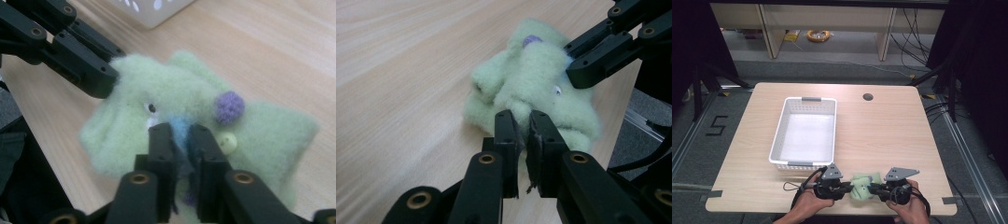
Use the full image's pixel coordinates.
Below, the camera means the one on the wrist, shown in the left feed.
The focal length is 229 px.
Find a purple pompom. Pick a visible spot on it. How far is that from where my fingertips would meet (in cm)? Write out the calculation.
Where the fingertips would meet: at (174, 139), depth ~ 11.2 cm
Purple pompom: at (229, 107), depth ~ 10.1 cm
Ahead = object depth - fingertip depth = 10.1 - 11.2 = -1.1 cm
Right of the fingertips ~ 2.4 cm
Down from the fingertips ~ -1.5 cm
Distance = sqrt(ahead**2 + right**2 + down**2) = sqrt((-1.1)**2 + 2.4**2 + (-1.5)**2) = 3.0 cm
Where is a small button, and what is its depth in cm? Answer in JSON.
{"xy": [228, 141], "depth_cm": 9.9}
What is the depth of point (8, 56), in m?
0.248
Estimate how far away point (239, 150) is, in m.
0.099
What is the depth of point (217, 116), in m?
0.102
